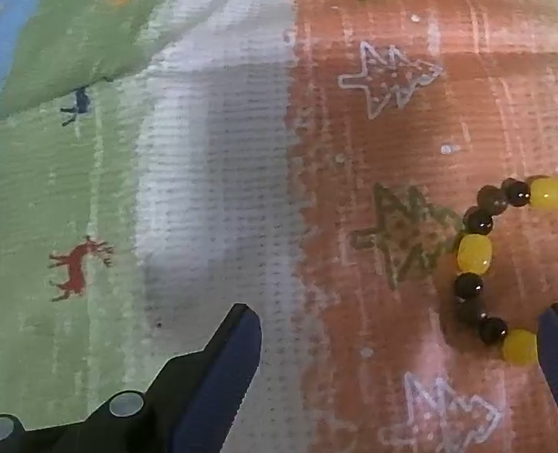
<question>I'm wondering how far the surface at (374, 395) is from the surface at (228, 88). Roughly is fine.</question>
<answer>around 13 cm</answer>
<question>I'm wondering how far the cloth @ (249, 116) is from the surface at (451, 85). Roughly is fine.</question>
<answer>around 8 cm</answer>
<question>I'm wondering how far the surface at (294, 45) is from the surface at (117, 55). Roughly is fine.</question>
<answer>around 9 cm</answer>
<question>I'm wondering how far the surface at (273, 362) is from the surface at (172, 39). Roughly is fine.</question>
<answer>around 15 cm</answer>
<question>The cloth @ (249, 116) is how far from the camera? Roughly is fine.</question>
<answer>around 19 cm</answer>
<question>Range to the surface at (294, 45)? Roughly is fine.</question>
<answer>around 20 cm</answer>
